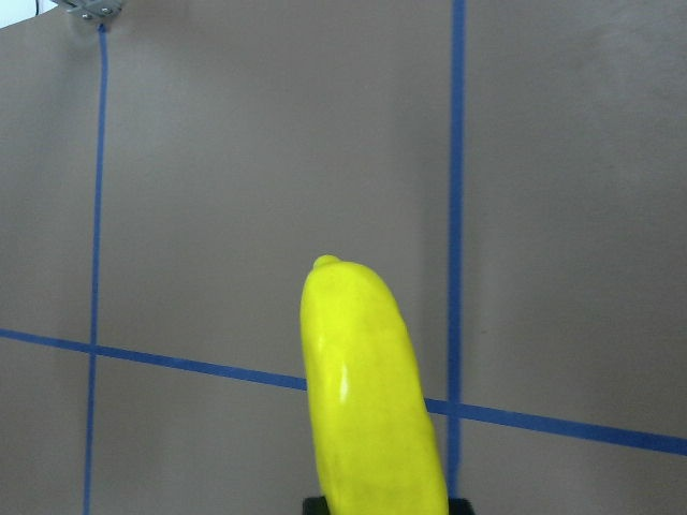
Figure out whether the surface at x=34, y=358 or the surface at x=398, y=126 is nearer the camera.
=> surface at x=398, y=126
Camera-to-surface at x=102, y=70 range? Measure in inches. Just the number.
=> 21.7
Where along the depth axis is the surface at x=272, y=88, counting from the camera? Measure in inches. Just the number.
=> 17.4
Say whether the surface at x=357, y=273 is located less than 3.7 in from the camera that shot this. True or false?
=> False
Camera distance of the surface at x=60, y=416? Measure in inches. Just the number.
=> 22.0
Taking depth into account, what's the distance between the surface at x=102, y=70 and the surface at x=60, y=416? Measure in inches. Just the number.
=> 15.5
i need the depth for the surface at x=609, y=374
Measure in inches. Just the number.
=> 12.3
